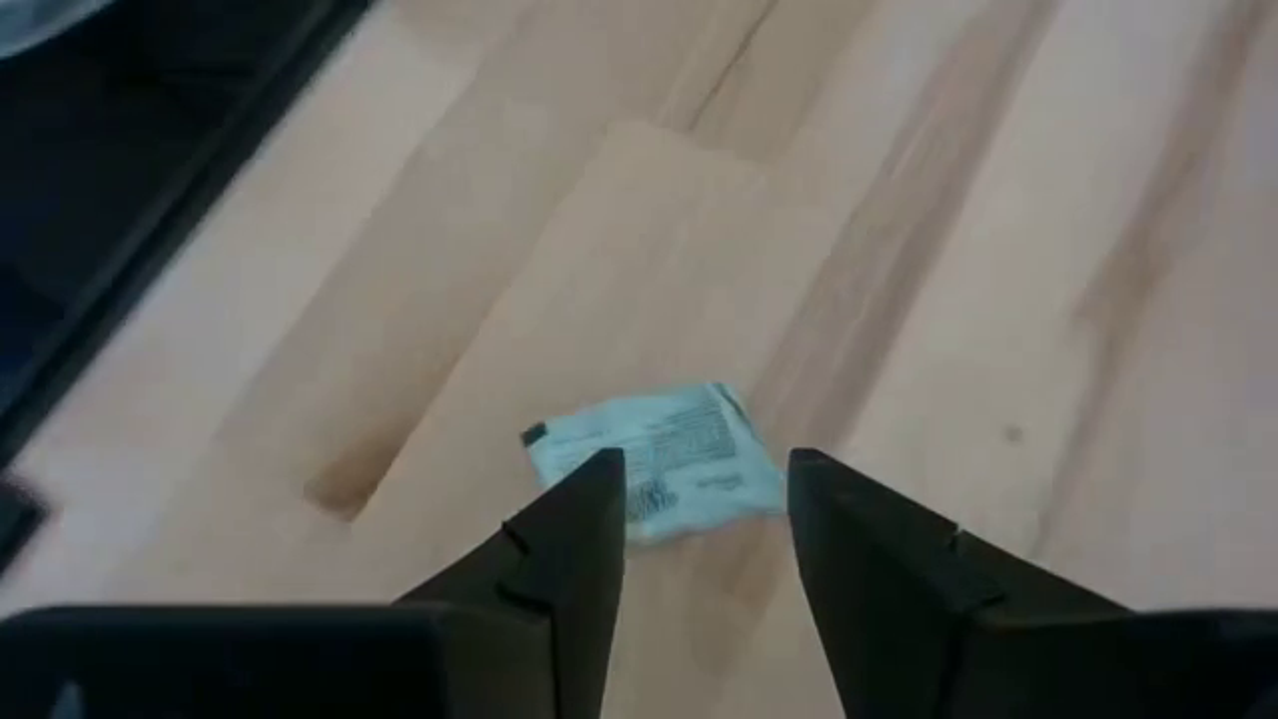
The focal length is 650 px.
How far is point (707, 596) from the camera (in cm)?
14.6
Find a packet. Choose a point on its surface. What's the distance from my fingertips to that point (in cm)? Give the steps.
Where the fingertips would meet: at (704, 473), depth ≈ 10.9 cm
Packet: at (659, 464), depth ≈ 15.3 cm
Forward = object depth - fingertip depth = 15.3 - 10.9 = 4.4 cm
Right of the fingertips ≈ -0.6 cm
Down from the fingertips ≈ 0.5 cm
Total distance = √(forward² + right² + down²) = √(4.4² + (-0.6)² + 0.5²) = 4.5 cm
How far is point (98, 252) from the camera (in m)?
0.19
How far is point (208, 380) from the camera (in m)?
0.17
